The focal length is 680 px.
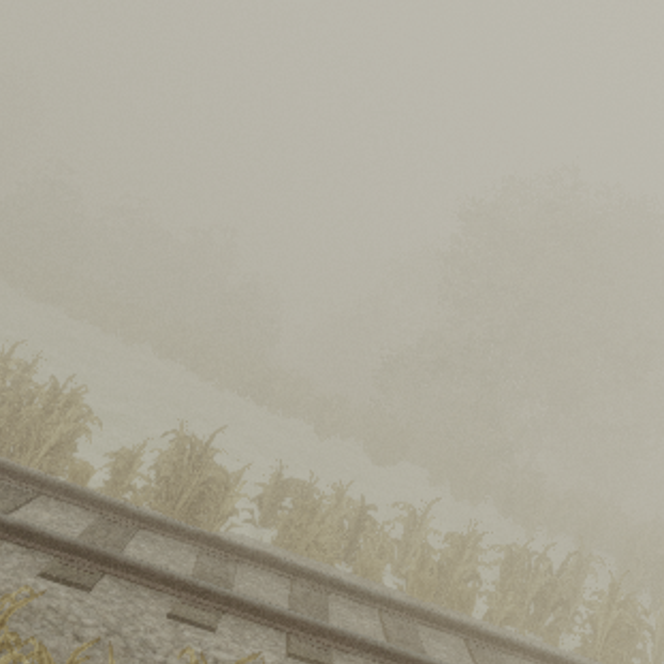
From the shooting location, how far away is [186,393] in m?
28.3

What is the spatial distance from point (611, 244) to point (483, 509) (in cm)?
1305

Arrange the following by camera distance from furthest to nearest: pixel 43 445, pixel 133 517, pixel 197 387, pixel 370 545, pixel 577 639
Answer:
pixel 197 387 > pixel 577 639 > pixel 370 545 > pixel 43 445 > pixel 133 517

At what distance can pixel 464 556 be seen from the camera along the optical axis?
40.5 ft

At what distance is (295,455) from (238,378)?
7592mm

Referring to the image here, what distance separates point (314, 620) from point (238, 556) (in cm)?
181

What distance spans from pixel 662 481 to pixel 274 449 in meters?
32.0

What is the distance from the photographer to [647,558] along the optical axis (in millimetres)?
19569

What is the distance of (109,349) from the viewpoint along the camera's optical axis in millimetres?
31965

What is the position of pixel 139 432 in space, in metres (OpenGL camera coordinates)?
(-4.79, -2.54, -19.25)

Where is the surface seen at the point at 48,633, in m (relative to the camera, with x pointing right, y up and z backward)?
(-2.32, -2.52, -6.56)

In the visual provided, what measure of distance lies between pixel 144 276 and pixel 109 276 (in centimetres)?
254

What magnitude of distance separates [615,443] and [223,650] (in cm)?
3090

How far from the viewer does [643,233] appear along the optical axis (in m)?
30.0

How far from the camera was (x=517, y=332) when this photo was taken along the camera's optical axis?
89.2 feet

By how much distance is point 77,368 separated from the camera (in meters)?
25.6

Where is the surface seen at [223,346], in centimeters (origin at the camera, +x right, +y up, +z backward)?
(-472, -59, -3303)

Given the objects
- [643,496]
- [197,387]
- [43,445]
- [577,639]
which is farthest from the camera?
[643,496]

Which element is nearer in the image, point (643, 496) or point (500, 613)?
point (500, 613)

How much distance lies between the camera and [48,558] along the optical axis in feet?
24.8

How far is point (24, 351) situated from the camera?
25.1m

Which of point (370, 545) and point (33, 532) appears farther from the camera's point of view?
point (370, 545)

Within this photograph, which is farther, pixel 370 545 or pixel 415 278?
pixel 415 278
